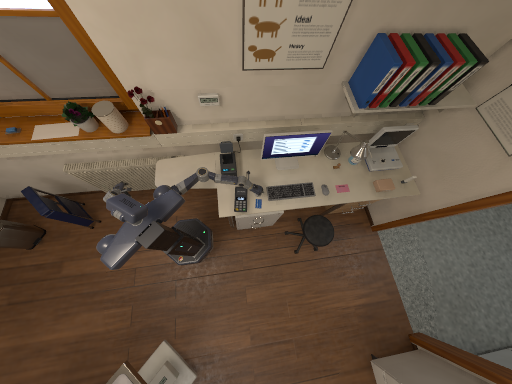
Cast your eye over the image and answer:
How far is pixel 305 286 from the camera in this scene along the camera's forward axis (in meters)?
2.193

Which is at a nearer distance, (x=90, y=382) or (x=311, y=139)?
(x=311, y=139)

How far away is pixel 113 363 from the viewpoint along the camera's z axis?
181.6 centimetres

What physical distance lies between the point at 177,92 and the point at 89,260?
2231 millimetres

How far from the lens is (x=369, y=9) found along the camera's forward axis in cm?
90.7

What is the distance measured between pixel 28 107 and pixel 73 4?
3.223 ft

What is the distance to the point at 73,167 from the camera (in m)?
1.689

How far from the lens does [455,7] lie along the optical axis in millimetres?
949

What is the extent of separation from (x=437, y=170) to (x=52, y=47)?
114.02 inches

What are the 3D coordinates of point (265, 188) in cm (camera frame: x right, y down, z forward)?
(8.7, -3.2, 165.7)

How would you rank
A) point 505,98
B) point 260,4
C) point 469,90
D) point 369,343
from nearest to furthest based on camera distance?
point 260,4
point 505,98
point 469,90
point 369,343

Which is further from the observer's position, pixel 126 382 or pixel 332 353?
pixel 332 353

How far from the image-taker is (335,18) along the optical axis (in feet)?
2.995

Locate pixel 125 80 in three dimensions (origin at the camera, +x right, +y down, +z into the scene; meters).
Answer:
(-0.772, -0.659, 1.075)

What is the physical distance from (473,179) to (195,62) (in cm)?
215.0

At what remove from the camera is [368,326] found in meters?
2.096

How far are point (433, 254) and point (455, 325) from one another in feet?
2.628

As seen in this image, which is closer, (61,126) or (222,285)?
(61,126)

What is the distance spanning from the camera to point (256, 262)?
7.368ft

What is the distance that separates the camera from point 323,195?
1.677 meters

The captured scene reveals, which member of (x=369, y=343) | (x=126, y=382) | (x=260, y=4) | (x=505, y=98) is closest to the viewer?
(x=260, y=4)

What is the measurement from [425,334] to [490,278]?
1.264 m

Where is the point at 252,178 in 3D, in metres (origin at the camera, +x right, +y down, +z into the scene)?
(-0.032, -0.125, 1.682)
